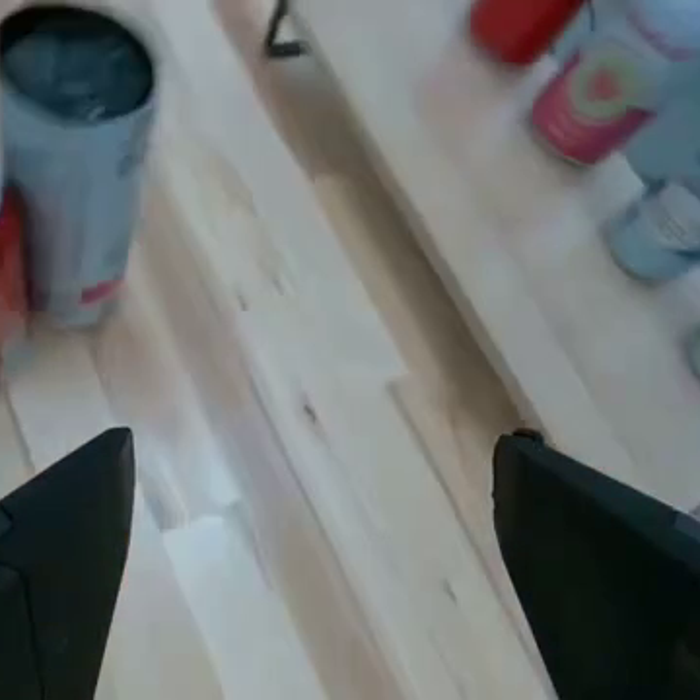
To face the grey can at column 76, row 158 head-on, the hand should translate 7.4 centimeters left and 4.4 centimeters up.
Measured along the approach axis, the fingertips are short of the grey can at column 76, row 158 by 12.2 centimeters.
